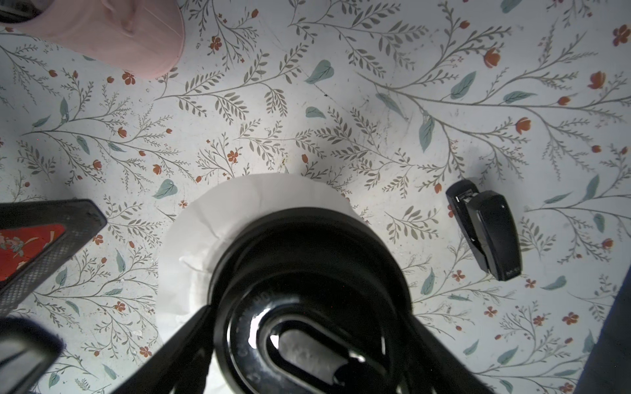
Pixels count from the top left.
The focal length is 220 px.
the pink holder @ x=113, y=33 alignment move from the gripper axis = 6.0in to the left, 4.5in up
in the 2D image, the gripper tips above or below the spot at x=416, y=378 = above
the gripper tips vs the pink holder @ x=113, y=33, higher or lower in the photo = lower
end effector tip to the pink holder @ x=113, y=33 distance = 9.4in
